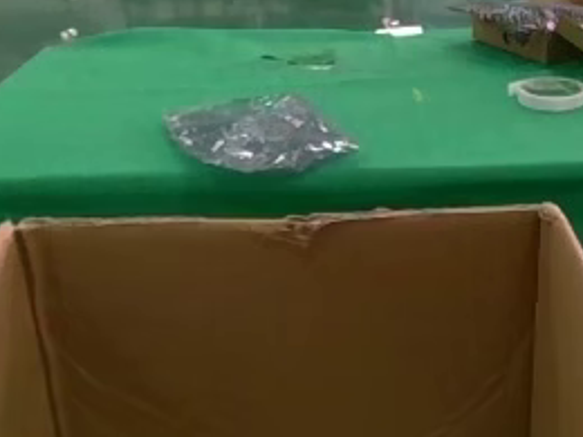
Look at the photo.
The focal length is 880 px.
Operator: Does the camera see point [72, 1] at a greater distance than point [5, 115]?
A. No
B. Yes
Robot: B. Yes
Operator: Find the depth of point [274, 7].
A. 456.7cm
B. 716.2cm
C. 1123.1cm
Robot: A. 456.7cm
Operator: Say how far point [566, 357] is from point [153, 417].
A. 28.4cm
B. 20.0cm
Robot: B. 20.0cm
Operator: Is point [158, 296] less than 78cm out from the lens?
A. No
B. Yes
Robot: B. Yes
